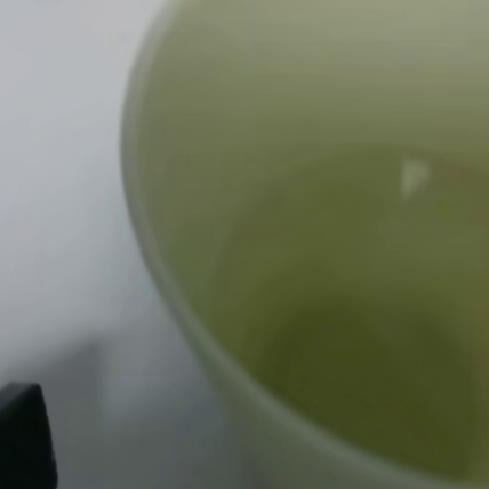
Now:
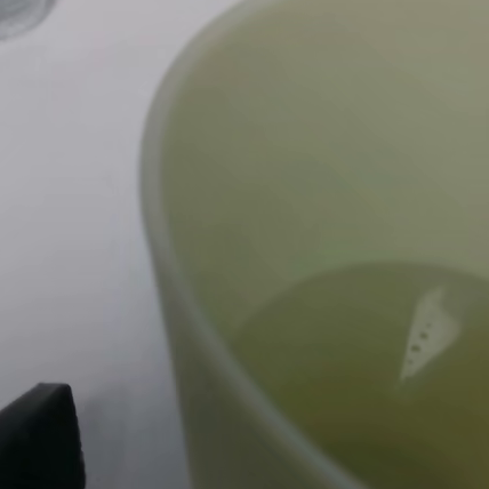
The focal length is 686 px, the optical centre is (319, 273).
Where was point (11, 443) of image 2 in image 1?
on the gripper
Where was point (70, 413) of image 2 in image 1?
on the gripper
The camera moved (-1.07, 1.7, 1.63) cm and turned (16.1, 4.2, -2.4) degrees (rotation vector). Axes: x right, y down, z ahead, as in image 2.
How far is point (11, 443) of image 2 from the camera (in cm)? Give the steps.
Match in image 1: it moves with the camera, so can't triangulate
Depth by eye ≈ 9.5 cm
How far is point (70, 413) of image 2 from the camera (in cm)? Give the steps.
Match in image 1: it moves with the camera, so can't triangulate
Depth by eye ≈ 11.6 cm
